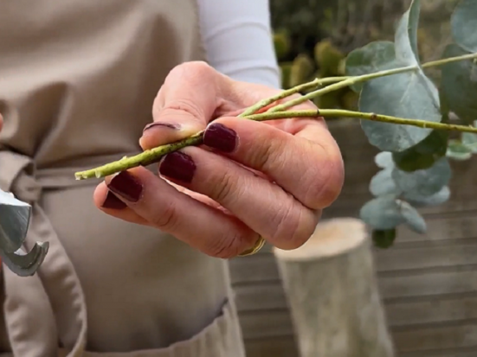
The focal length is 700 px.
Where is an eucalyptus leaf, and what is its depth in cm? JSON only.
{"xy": [396, 100], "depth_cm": 28.1}
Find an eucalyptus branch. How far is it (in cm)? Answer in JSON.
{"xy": [369, 77], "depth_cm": 28.1}
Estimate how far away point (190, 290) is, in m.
0.420
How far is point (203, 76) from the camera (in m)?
0.327
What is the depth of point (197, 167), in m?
0.275
